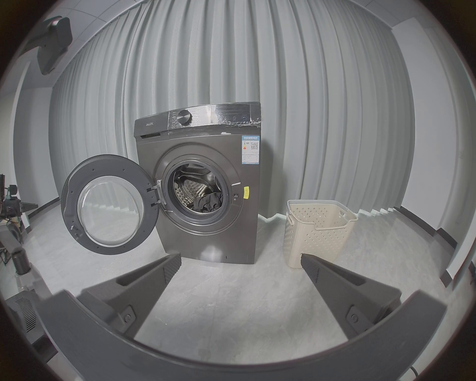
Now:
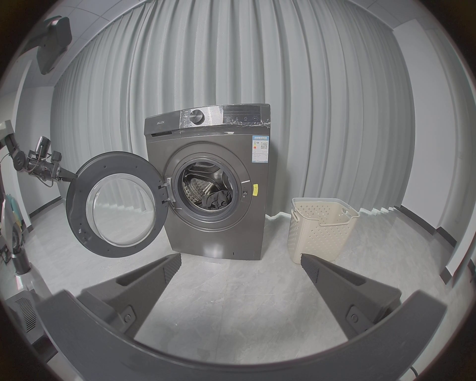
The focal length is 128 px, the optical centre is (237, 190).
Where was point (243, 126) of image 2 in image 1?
[232, 126]
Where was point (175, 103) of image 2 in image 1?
[169, 104]
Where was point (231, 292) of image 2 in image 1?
[222, 297]
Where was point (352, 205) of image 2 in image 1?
[351, 207]
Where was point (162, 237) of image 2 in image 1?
[153, 239]
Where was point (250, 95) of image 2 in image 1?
[244, 95]
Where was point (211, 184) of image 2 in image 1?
[205, 186]
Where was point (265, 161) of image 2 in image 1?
[256, 162]
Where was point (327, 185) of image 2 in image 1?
[324, 186]
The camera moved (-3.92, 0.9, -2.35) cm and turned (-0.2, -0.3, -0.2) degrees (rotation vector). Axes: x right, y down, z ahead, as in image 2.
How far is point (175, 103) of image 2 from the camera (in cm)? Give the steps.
Same point in image 1: (169, 104)
Lens distortion: too large to triangulate
Estimated depth ≈ 92.5 cm
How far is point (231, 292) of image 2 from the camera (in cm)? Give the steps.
Same point in image 1: (222, 297)
Lens distortion: too large to triangulate
Estimated depth ≈ 54.9 cm
